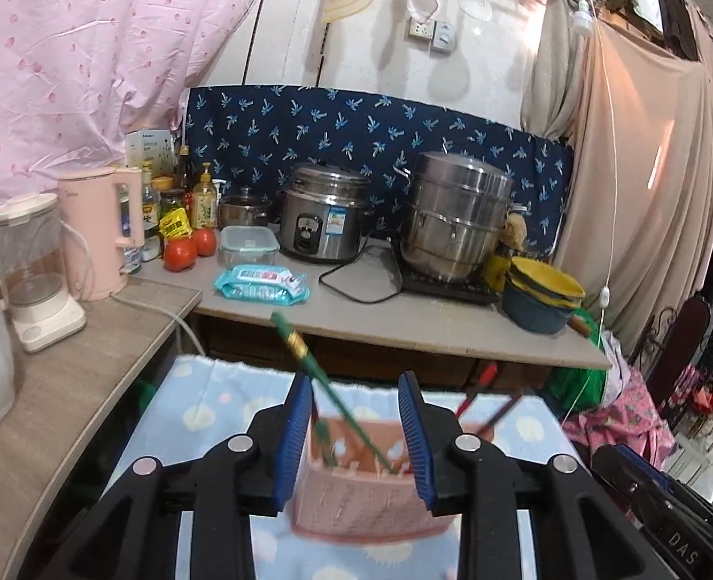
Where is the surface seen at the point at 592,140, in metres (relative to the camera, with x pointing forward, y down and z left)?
(0.852, -0.532, -0.835)

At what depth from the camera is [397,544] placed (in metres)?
0.282

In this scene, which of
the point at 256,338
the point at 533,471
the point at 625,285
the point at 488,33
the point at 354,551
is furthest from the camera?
the point at 625,285

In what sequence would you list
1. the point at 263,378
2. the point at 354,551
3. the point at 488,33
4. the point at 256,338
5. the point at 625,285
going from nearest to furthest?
the point at 354,551 < the point at 263,378 < the point at 256,338 < the point at 488,33 < the point at 625,285

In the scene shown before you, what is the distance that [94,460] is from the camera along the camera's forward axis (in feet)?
0.889

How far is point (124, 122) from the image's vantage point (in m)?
0.708

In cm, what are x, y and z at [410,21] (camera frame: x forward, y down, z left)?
(91.4, -100.2, -20.5)

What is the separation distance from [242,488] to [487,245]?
87.1cm

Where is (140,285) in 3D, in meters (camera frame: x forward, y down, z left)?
(0.578, -0.011, 0.450)

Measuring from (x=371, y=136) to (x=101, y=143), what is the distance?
0.835 meters

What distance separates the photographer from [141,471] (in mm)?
60

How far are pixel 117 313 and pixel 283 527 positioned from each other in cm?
45.7

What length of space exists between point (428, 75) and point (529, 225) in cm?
66.4

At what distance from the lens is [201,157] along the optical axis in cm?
104.9

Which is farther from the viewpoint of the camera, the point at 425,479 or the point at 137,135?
the point at 137,135

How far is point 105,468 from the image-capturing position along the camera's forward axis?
0.277 metres

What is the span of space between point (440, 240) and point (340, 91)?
2.009ft

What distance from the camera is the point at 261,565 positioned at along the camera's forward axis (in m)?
0.230

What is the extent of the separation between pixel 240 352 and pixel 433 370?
0.497m

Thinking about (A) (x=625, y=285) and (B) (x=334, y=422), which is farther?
(A) (x=625, y=285)

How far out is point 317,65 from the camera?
3.279 ft

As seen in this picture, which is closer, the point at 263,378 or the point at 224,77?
the point at 263,378

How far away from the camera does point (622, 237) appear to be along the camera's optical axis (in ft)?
3.129
